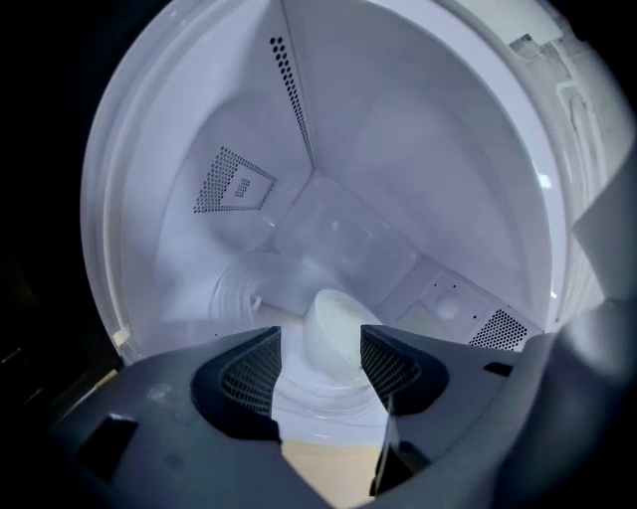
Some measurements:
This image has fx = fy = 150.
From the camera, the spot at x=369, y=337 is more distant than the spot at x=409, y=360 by 1.0 in.
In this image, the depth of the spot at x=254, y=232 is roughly 8.3 in.
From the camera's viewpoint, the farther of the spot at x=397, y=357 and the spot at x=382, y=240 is the spot at x=382, y=240.
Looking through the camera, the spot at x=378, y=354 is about 2.7 in away.
